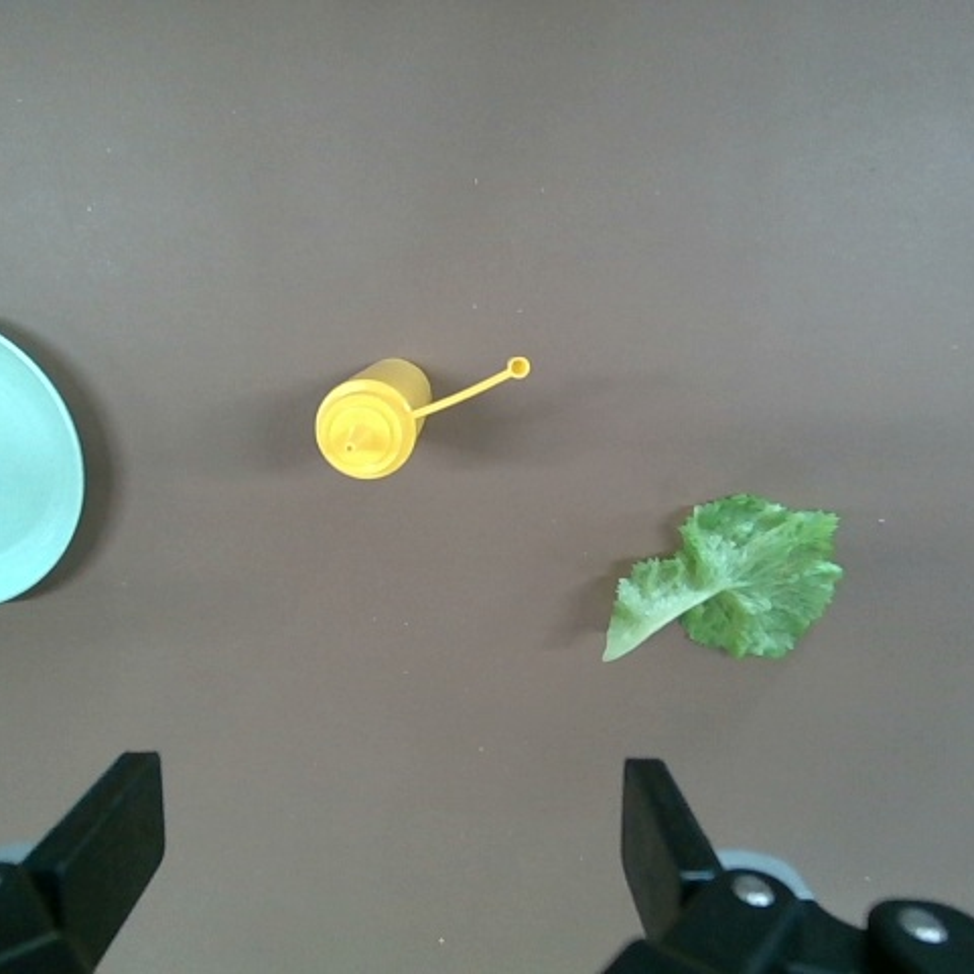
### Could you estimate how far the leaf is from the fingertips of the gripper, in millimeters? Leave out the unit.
401

